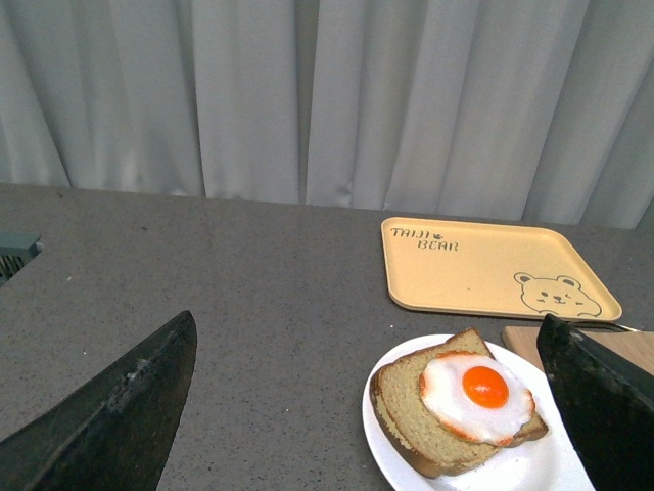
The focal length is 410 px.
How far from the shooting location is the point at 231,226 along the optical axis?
682 mm

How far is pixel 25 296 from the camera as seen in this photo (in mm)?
513

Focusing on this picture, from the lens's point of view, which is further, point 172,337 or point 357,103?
point 357,103

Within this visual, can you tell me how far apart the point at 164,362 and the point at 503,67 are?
67.0cm

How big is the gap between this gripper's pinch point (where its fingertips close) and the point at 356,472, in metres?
0.300

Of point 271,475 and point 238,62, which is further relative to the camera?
point 238,62

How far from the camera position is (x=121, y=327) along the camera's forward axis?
1.555 feet

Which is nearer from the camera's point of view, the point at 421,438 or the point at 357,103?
the point at 421,438

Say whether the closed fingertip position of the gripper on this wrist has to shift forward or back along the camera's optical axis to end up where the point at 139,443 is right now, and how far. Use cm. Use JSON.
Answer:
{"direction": "back", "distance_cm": 2.8}

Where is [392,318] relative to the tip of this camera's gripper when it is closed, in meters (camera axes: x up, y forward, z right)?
(-0.066, 0.412, 0.073)

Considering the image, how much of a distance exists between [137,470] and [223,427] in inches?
13.02

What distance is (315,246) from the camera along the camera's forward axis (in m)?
0.644

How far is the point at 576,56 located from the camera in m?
0.615

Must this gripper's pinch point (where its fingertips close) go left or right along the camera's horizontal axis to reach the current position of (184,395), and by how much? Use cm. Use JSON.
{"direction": "left", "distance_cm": 4.2}

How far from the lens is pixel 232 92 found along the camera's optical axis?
64.2cm

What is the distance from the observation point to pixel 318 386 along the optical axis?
0.419 meters

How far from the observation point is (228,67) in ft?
2.032

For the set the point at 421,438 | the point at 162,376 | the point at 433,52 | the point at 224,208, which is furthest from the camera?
the point at 224,208

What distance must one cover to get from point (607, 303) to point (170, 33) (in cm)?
74.0

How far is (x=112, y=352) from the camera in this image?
0.443m

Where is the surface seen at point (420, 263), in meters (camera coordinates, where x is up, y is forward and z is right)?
(-0.018, 0.613, 0.141)

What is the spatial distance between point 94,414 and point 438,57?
647 mm

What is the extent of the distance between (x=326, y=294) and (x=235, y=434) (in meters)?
0.225

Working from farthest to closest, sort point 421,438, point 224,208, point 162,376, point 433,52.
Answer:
1. point 224,208
2. point 433,52
3. point 421,438
4. point 162,376

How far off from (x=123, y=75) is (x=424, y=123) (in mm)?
489

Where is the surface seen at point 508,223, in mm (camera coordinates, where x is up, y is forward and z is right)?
(51, 737, 330)

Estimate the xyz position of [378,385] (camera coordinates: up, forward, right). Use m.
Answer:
(-0.116, 0.354, 0.045)
